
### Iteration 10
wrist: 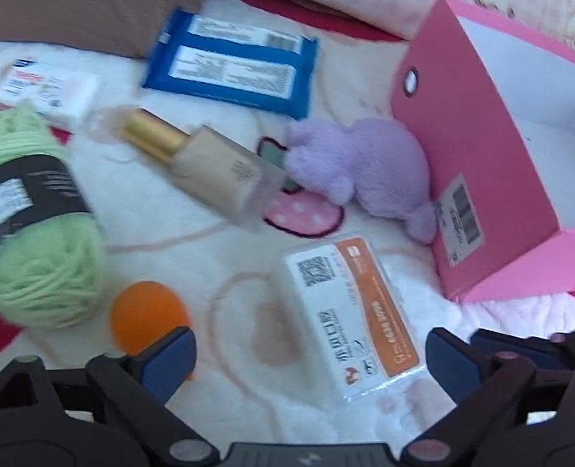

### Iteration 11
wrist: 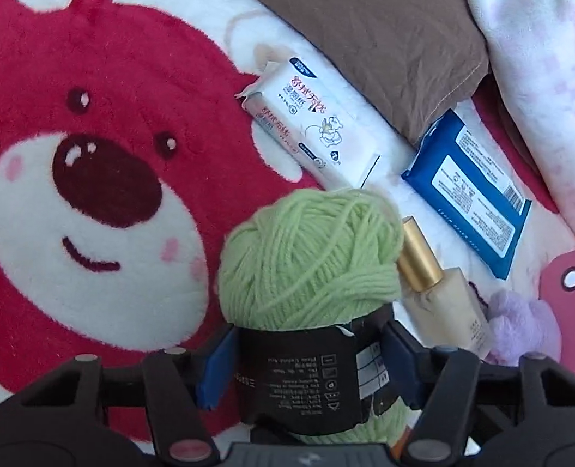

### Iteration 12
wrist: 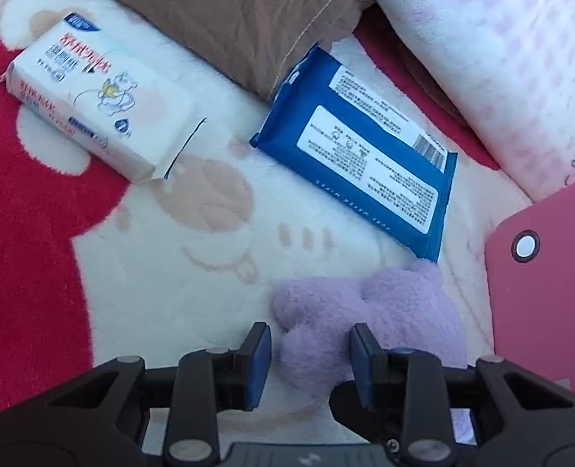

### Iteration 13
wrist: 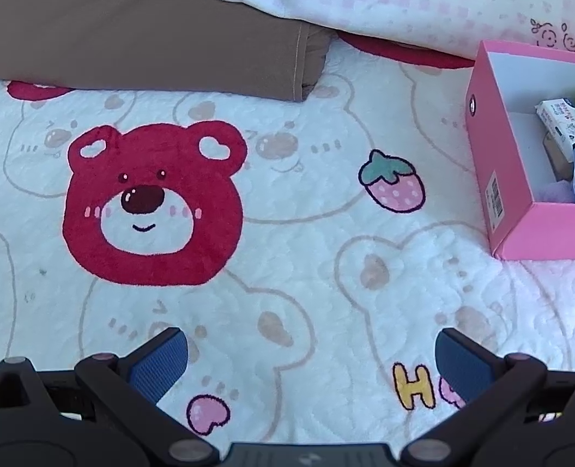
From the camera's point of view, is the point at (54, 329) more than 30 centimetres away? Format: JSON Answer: {"result": true}
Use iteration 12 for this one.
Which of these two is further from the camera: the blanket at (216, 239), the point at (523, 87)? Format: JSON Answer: {"result": "point at (523, 87)"}
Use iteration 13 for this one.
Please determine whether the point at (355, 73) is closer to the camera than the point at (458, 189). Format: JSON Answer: {"result": false}
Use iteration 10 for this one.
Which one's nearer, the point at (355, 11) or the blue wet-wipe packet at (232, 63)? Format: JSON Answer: {"result": "blue wet-wipe packet at (232, 63)"}
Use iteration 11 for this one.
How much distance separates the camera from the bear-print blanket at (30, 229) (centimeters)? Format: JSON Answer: {"result_cm": 14.7}
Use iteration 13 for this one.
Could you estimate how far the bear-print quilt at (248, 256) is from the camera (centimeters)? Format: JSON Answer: {"result_cm": 39.3}
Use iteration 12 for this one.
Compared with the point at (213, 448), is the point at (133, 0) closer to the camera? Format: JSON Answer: {"result": false}
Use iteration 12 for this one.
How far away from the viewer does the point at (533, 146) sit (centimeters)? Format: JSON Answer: {"result_cm": 31.7}
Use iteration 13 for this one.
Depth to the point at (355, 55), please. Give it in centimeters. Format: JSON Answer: {"result_cm": 49.2}
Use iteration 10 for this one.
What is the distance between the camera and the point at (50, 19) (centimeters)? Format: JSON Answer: {"result_cm": 25.6}
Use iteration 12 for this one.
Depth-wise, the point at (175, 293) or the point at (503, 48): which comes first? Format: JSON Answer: {"result": "point at (175, 293)"}
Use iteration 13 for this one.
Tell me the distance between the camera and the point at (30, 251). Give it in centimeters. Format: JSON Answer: {"result_cm": 42.1}
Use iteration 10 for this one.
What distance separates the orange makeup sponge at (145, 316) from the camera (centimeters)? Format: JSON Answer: {"result_cm": 18.4}
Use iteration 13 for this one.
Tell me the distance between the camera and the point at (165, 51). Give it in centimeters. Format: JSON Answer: {"result_cm": 46.2}
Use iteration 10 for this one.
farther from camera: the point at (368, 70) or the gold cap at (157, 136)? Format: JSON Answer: {"result": "point at (368, 70)"}
